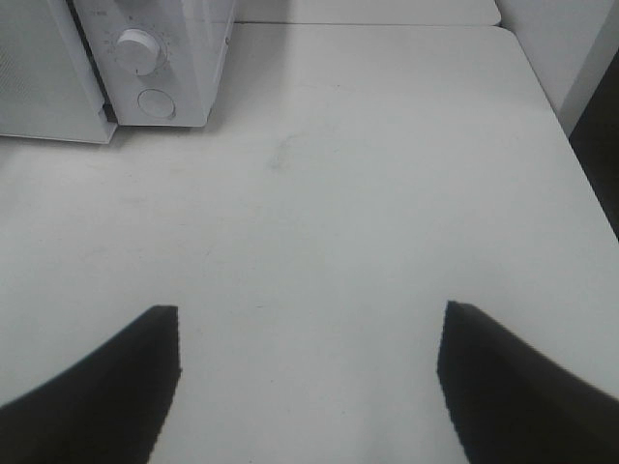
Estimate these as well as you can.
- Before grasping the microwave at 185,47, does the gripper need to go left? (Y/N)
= Y
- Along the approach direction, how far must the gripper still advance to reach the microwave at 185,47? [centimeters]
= 37
